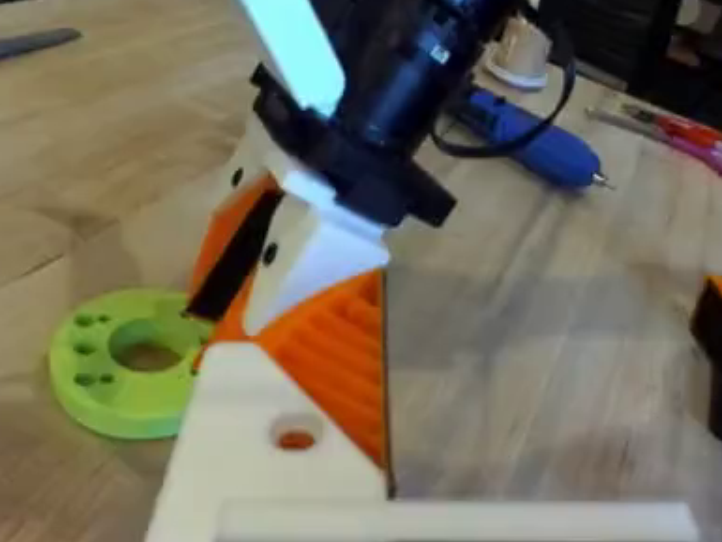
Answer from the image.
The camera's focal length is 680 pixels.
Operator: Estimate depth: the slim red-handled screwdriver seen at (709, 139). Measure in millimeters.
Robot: 801 mm
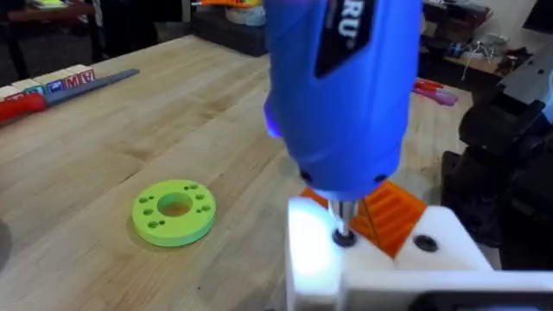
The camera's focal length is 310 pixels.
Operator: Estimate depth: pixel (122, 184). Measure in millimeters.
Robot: 392 mm
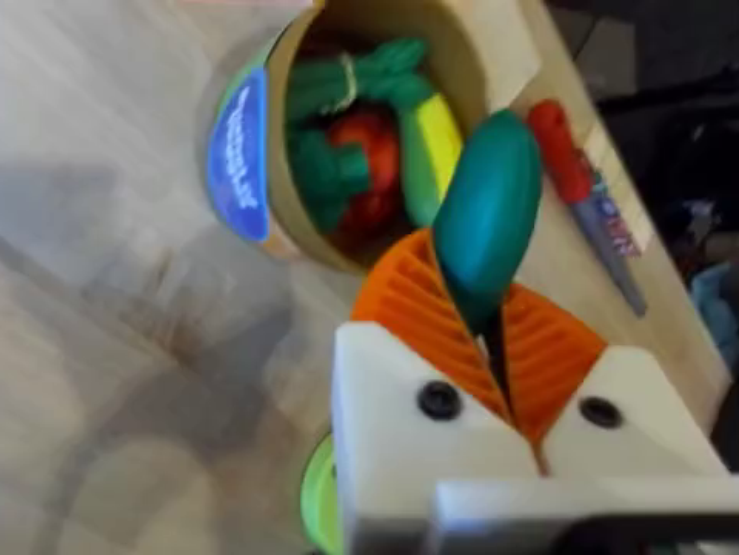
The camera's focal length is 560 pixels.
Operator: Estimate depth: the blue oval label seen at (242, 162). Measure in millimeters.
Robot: 263 mm
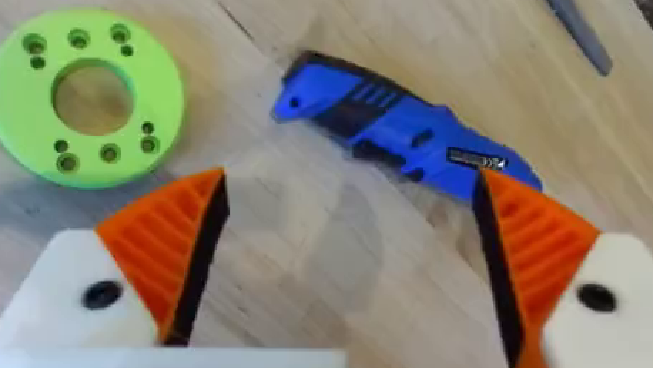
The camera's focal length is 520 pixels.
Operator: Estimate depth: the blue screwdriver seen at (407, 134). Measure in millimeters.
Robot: 312 mm
